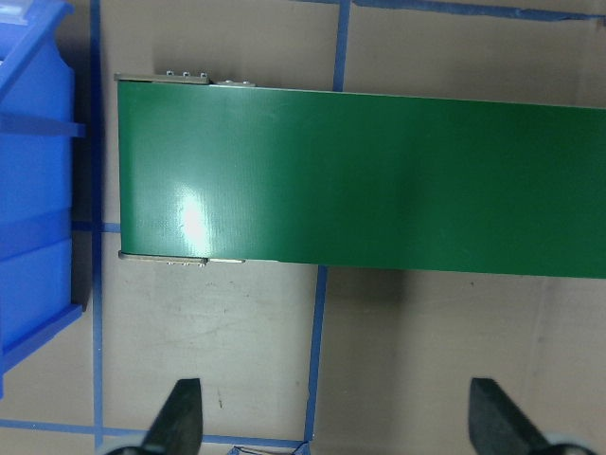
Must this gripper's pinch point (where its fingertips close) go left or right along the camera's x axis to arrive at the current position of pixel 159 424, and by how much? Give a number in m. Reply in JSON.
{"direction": "left", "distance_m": 0.051}

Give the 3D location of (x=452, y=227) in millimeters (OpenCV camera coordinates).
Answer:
(129, -2, 387)

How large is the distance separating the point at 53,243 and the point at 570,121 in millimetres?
481

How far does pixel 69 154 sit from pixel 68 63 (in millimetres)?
90

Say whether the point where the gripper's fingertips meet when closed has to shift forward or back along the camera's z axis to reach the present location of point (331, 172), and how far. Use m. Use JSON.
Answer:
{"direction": "forward", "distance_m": 0.220}

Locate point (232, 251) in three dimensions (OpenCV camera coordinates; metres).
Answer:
(-0.065, 0.020, 0.391)

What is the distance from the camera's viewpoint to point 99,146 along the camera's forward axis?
0.444m

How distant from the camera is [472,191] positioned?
383mm

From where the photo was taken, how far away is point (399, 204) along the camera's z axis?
38.4 cm

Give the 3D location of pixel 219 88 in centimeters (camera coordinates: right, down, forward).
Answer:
(-7.2, -11.7, 36.7)

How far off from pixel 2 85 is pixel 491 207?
395mm

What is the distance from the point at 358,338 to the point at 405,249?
140 millimetres

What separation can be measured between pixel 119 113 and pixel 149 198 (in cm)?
7.5

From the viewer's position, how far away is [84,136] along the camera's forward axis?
0.433 metres

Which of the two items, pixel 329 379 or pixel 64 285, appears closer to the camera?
pixel 64 285

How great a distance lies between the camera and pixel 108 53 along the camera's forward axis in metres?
0.428

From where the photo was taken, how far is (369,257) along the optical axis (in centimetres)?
39.1

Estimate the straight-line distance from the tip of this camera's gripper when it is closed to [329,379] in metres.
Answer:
0.348

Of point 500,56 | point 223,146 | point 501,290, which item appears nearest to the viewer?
point 223,146

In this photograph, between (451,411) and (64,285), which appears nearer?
(64,285)

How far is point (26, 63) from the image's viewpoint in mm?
333

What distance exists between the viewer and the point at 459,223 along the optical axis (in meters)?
0.387

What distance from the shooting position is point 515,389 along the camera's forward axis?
49.2 cm

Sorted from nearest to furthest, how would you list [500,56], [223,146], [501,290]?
[223,146] < [500,56] < [501,290]

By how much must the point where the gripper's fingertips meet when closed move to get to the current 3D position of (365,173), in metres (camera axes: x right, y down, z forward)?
(0.040, -0.105, 0.220)

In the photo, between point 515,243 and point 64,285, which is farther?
point 64,285

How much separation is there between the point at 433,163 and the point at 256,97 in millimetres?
161
